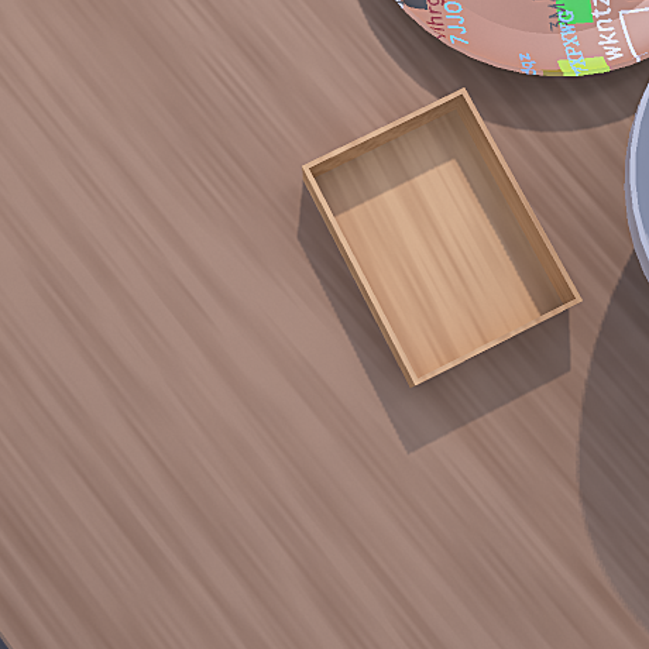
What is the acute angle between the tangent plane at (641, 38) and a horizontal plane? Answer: 24°
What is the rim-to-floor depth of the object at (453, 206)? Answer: 13mm
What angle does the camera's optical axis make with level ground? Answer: 83°
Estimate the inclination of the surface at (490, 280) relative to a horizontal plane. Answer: 0°
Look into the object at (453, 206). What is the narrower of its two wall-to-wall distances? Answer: 57mm
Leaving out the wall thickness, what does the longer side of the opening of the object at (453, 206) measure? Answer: 77mm
